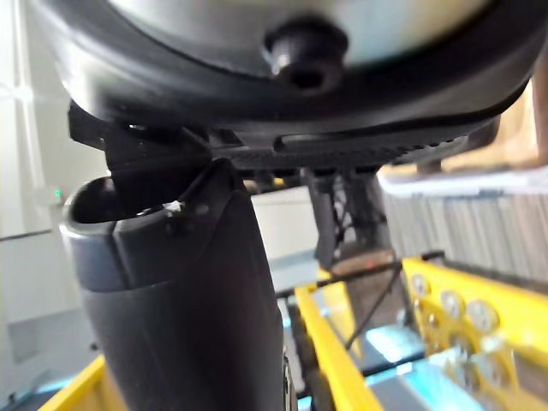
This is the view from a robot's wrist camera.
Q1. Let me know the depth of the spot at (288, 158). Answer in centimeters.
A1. 8.8 cm

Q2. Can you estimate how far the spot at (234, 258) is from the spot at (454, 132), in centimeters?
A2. 7.1 cm

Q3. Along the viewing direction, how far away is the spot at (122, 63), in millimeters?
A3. 48 mm

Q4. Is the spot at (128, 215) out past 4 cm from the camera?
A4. yes

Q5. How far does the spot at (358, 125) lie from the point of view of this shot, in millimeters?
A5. 64 mm

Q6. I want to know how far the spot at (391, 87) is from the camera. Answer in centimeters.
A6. 5.8 cm

